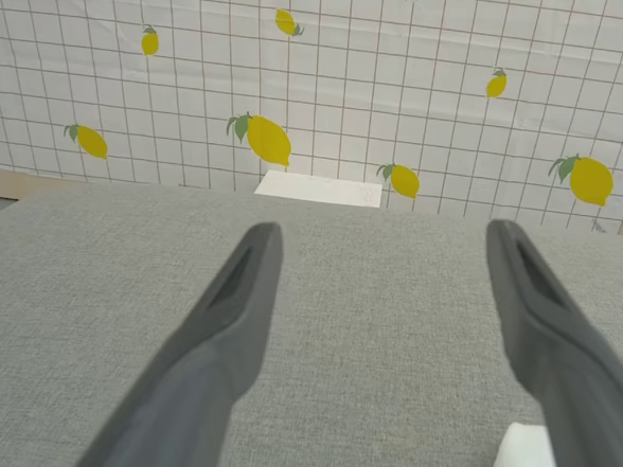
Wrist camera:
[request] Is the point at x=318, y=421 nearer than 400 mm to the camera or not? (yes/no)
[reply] yes
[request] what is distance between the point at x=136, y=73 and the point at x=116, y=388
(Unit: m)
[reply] approx. 0.741 m
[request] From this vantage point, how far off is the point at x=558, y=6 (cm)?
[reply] approx. 72.3 cm
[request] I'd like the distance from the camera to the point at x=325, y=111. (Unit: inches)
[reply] approx. 34.3 in
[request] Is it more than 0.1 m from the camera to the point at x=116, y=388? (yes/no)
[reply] yes
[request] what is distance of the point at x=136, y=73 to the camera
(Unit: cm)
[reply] approx. 89.3 cm
